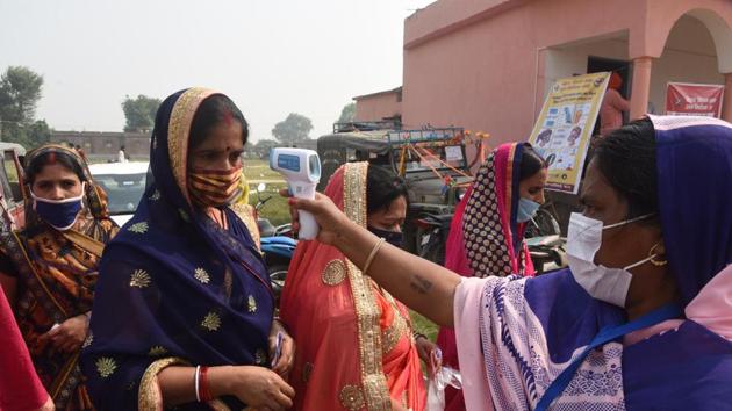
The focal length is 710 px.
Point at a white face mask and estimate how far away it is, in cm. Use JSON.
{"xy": [586, 258], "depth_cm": 113.0}
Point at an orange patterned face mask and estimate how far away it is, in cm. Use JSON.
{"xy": [214, 186], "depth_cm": 139.4}
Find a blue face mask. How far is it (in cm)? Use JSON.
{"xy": [58, 210], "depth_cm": 172.1}
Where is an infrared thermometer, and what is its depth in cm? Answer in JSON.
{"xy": [299, 180], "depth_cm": 128.2}
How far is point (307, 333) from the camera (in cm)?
153.3
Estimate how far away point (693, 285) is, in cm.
102.9
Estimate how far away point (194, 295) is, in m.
1.329
